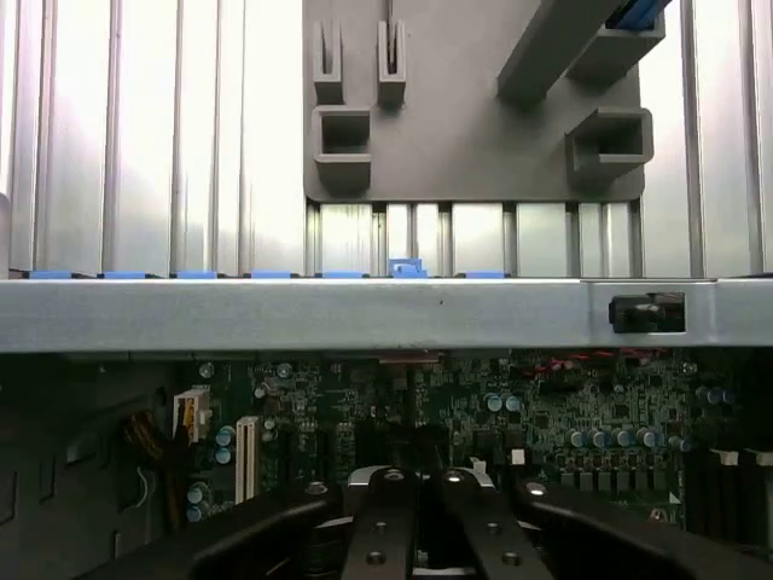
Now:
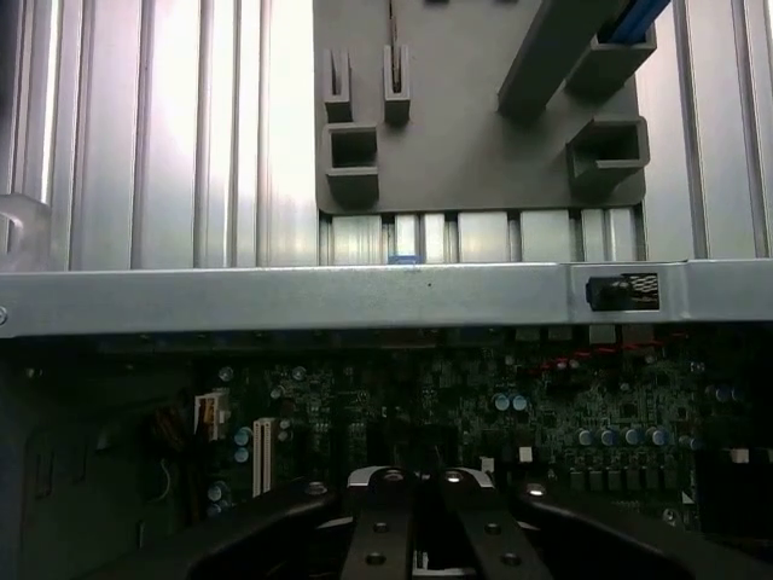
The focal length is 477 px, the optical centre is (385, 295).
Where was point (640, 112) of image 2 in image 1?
[642, 104]
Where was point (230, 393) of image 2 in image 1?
[210, 390]
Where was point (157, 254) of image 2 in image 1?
[131, 240]
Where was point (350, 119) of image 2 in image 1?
[342, 100]
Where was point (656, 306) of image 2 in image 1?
[682, 328]
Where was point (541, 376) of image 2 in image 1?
[535, 376]
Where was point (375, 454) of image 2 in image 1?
[363, 455]
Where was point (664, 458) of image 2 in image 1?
[654, 459]
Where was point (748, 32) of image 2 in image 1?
[753, 22]
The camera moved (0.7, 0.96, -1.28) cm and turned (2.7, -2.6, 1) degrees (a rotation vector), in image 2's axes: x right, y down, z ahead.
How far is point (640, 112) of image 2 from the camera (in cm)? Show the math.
Match in image 1: (642, 104)
Lens distortion: small
Corrected for the turn = (642, 104) rotated by (-2.7, 2.6, -1) degrees = (662, 120)
Disparity in x = 662 - 640 = 22 px
Pixels from centre = 662 - 385 = 277 px
Depth = (focal length * move right - pixels from centre * move ahead) / disparity = (477 * 0.7 - 277 * (-1.28)) / 22 = (333.9 - (-354.56)) / 22 = 688.46 / 22 = 31.3 cm
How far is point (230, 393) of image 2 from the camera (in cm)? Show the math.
Match in image 1: (210, 390)
Lens distortion: small
Corrected for the turn = (210, 390) rotated by (-2.7, 2.6, -1) degrees = (234, 415)
Disparity in y = 415 - 393 = 22 px
Pixels from centre = 415 - 295 = 120 px
Depth = (focal length * move down - pixels from centre * move ahead) / disparity = (477 * 0.96 - 120 * (-1.28)) / 22 = (457.92 - (-153.6)) / 22 = 611.52 / 22 = 27.8 cm
